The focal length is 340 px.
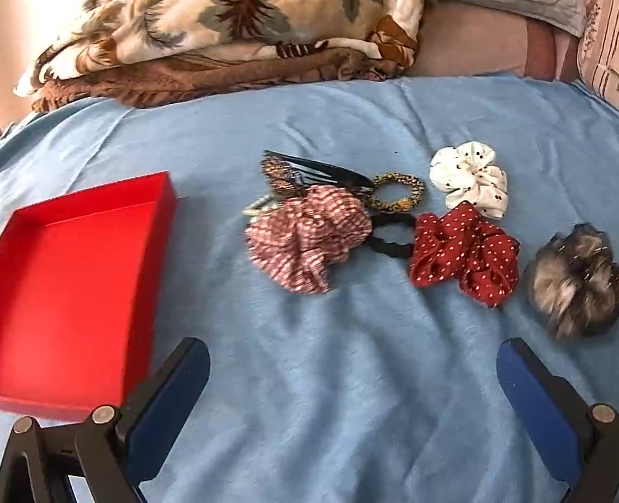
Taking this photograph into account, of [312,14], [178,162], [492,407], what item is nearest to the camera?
[492,407]

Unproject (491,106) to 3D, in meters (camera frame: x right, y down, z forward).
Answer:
(0.274, -0.226, 0.434)

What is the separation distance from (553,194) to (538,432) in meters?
0.329

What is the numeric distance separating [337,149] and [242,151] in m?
0.115

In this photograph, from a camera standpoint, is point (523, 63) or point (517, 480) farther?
point (523, 63)

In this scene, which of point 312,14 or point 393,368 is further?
point 312,14

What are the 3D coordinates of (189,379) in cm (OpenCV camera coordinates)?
(-3.9, 4.0, 9.7)

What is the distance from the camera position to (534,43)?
0.489 meters

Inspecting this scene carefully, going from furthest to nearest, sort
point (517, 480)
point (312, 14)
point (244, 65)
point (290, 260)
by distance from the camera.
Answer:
point (244, 65) > point (312, 14) > point (290, 260) > point (517, 480)

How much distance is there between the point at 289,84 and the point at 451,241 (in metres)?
0.442

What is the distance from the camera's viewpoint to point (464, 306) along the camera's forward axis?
0.229 m

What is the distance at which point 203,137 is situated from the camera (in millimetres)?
426

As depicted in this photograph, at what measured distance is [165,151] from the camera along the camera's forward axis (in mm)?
414

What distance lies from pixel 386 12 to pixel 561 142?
358 millimetres

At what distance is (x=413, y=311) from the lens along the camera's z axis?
23.3 cm

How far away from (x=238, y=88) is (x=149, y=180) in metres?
0.295

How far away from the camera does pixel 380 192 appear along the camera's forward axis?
32.2cm

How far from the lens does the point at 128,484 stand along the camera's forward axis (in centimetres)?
4.8

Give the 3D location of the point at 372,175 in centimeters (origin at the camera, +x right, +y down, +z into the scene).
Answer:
(6.4, -7.9, 34.2)

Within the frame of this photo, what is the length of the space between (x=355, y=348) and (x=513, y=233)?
0.605 feet

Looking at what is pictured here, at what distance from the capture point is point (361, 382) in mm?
200

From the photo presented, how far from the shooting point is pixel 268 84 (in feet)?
1.742

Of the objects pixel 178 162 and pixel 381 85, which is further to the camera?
pixel 381 85
